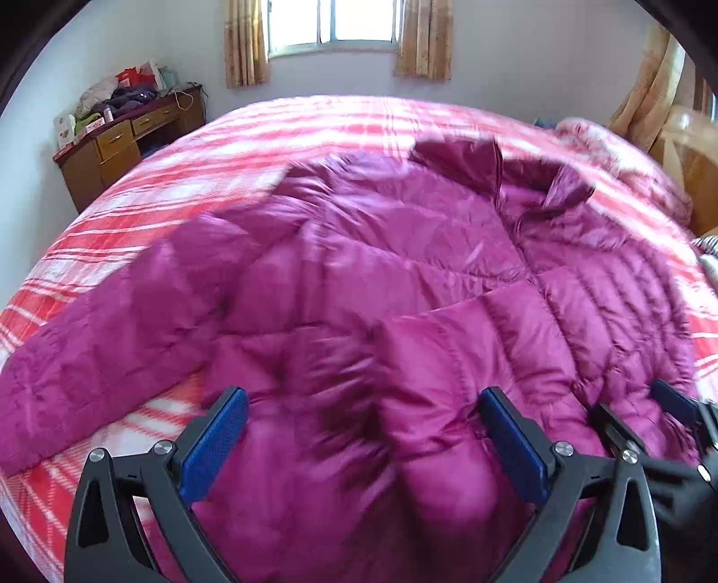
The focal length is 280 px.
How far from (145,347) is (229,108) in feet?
7.418

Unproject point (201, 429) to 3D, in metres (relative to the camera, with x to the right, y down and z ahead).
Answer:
(-0.053, 0.040, 0.073)

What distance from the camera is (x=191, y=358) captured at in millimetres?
129

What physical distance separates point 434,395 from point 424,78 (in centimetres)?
200.3

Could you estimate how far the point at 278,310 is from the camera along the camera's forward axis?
129 mm

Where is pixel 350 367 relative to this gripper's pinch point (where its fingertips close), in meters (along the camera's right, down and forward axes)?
(-0.005, -0.010, -0.016)

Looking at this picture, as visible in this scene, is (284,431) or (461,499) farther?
(284,431)

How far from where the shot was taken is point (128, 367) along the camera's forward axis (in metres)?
0.112

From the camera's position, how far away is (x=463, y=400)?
100 millimetres

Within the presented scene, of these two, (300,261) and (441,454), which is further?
(300,261)

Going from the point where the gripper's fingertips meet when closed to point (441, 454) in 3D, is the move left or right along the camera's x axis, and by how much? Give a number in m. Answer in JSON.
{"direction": "right", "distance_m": 0.028}

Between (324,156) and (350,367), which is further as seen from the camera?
(324,156)

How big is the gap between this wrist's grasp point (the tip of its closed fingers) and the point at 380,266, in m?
0.058

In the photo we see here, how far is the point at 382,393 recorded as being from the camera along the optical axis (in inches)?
3.93

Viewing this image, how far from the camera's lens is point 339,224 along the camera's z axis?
0.517ft

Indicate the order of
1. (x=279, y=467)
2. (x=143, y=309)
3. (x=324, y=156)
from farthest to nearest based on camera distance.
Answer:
(x=324, y=156)
(x=143, y=309)
(x=279, y=467)

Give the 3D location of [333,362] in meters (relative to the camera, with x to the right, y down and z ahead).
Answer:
(-0.012, 0.023, 0.116)

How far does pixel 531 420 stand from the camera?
3.02 inches

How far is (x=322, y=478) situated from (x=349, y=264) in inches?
3.96

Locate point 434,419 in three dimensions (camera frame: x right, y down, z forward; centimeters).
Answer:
(2.6, 4.0, 9.2)

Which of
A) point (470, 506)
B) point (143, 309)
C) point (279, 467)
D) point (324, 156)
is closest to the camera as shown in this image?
point (470, 506)

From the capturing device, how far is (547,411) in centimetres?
10.2

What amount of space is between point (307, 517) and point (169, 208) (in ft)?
1.155

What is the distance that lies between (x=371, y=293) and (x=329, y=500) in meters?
0.094

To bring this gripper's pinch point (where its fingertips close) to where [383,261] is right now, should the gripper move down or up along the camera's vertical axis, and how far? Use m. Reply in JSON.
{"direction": "up", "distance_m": 0.060}

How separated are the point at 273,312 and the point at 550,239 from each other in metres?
0.235

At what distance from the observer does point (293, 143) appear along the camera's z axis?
1.296 ft
